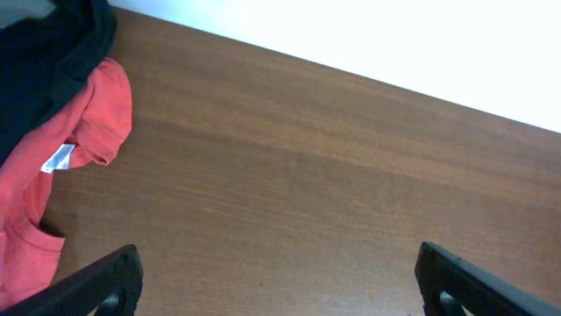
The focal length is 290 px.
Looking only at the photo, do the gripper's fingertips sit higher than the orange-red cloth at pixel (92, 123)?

No.

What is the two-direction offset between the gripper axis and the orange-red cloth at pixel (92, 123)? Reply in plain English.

You'd move 0.210 metres left and 0.031 metres down.

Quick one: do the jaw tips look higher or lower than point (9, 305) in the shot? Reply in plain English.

The jaw tips are higher in the shot.

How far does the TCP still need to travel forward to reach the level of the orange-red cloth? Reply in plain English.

About 0.227 metres.

